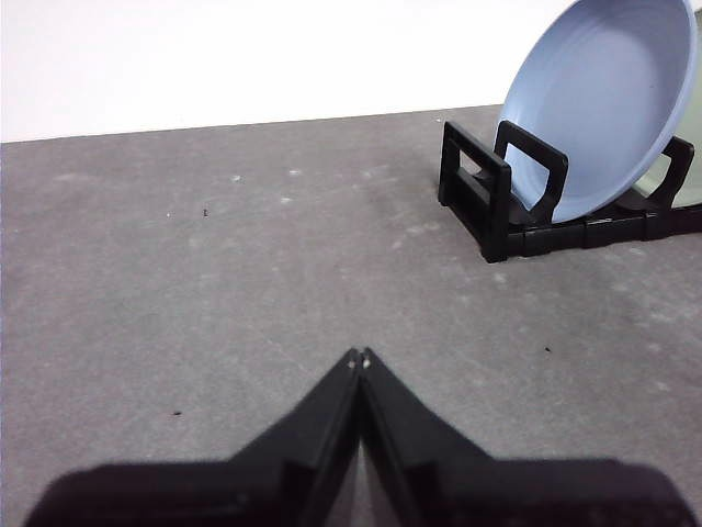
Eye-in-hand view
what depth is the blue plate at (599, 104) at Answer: Roughly 16.0 inches.
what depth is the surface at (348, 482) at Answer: Roughly 4.4 inches.
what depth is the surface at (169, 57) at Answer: Roughly 25.2 inches.
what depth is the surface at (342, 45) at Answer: Roughly 26.7 inches.
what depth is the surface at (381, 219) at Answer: Roughly 17.9 inches.
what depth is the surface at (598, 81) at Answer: Roughly 16.2 inches.
